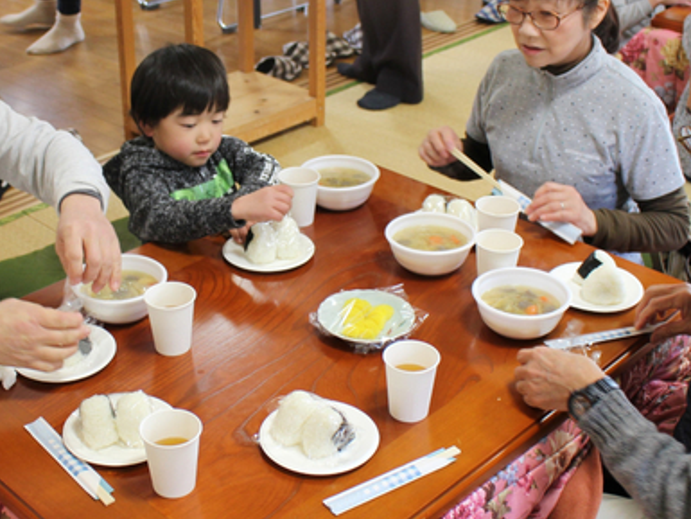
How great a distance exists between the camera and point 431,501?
1074 mm

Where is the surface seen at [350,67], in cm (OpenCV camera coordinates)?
(3, -99, 449)

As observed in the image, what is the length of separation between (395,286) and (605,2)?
2.61ft

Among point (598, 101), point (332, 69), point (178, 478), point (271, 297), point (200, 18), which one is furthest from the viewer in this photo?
point (332, 69)

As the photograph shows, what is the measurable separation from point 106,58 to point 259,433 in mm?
3846

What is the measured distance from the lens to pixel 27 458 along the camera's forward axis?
113cm

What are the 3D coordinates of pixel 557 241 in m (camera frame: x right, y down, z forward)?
(0.41, -0.03, 1.68)

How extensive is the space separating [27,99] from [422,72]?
6.30ft

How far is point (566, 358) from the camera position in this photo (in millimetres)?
1254

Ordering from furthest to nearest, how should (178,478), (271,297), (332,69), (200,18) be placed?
(332,69), (200,18), (271,297), (178,478)

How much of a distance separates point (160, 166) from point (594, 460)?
1.03m

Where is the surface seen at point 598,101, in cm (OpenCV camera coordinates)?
(53, -33, 183)

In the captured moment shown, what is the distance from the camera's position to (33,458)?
44.5 inches

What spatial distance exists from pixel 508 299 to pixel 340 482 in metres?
0.49

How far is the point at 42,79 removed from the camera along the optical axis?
432 cm

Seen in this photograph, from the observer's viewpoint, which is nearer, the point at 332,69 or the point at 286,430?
the point at 286,430

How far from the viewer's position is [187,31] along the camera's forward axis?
3.29m

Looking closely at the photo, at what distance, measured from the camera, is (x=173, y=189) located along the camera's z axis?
1.83m

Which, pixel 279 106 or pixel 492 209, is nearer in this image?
pixel 492 209

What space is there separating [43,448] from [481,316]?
2.31 ft

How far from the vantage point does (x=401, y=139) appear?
3.81m

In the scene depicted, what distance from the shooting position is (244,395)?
1250 mm

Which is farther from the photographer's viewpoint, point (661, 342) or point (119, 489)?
point (661, 342)
